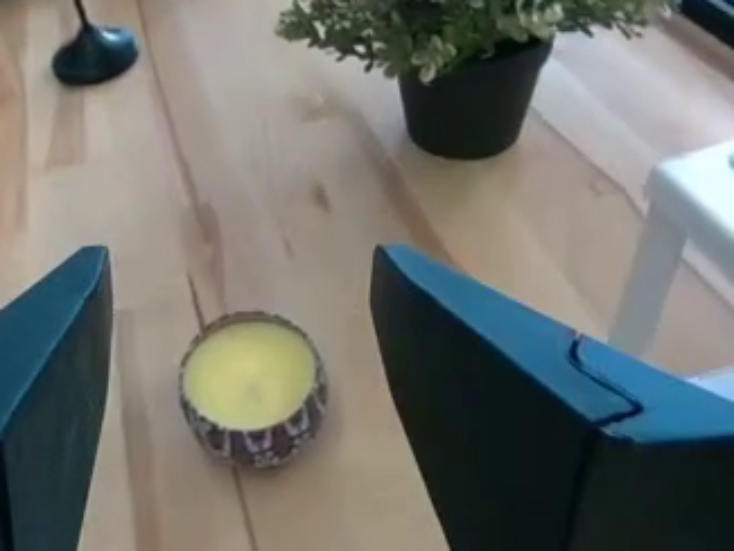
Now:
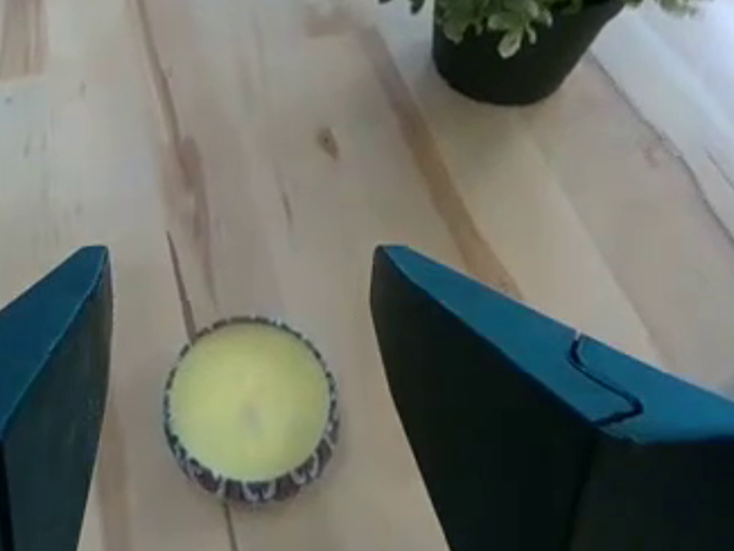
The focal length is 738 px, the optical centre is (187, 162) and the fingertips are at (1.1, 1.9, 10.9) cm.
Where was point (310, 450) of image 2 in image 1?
[299, 403]
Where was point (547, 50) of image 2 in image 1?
[495, 106]
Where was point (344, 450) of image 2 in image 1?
[338, 423]
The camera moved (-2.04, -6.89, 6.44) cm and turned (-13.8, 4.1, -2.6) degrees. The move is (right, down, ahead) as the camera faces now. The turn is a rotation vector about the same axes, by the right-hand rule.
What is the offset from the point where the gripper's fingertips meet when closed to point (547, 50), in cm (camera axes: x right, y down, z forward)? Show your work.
Match in image 1: (495, 106)
Lens distortion: small
Corrected for the turn = (495, 106) rotated by (13.8, -4.1, 2.6) degrees = (453, -62)
Shift in y = -62 - 50 = -112 px
Pixels from centre = -62 - 162 = -224 px
Depth = (focal length * move down - pixels from centre * move ahead) / shift = (738 * (-6.89) - (-224) * 6.44) / (-112) = (-5084.82 - (-1442.56)) / (-112) = -3642.26 / (-112) = 32.5 cm
Right of the camera ~ 16.0 cm
Down from the camera ~ -5.0 cm
Offset = (right, down, depth) - fingertips = (16.0, -5.0, 32.5) - (1.1, 1.9, 10.9) = (14.9, -6.9, 21.6) cm
Between the fingers? no
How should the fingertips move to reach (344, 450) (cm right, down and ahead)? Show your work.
Match in image 1: (338, 423)
Lens distortion: small
Corrected for the turn = (338, 423) rotated by (13.8, -4.1, 2.6) degrees = (270, 238)
Shift in y = 238 - 450 = -212 px
Pixels from centre = 238 - 162 = 76 px
Depth = (focal length * move down - pixels from centre * move ahead) / shift = (738 * (-6.89) - 76 * 6.44) / (-212) = (-5084.82 - 489.44) / (-212) = -5574.26 / (-212) = 26.3 cm
Right of the camera = (x - centre x) * depth / focal length = (344 - 187) * 26.3 / 738 = 5.6 cm
Down from the camera = (y - centre y) * depth / focal length = (450 - 162) * 26.3 / 738 = 10.3 cm
Offset = (right, down, depth) - fingertips = (5.6, 10.3, 26.3) - (1.1, 1.9, 10.9) = (4.5, 8.4, 15.4) cm
Between the fingers? no
